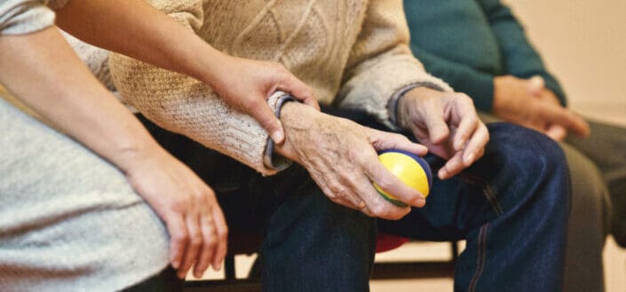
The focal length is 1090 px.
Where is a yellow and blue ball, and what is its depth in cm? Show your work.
Position in the image: (406, 172)
Endpoints: (380, 153), (429, 191)
Span in the image = sqrt((429 - 380)^2 + (191 - 153)^2) = 62 px
Actual span: about 6.2 cm
Depth = focal length * actual span / span in the image = 1090 * 6.2 / 62 = 109.0 cm
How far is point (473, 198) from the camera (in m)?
1.273
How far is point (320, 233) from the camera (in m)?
1.161
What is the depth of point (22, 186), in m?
0.927
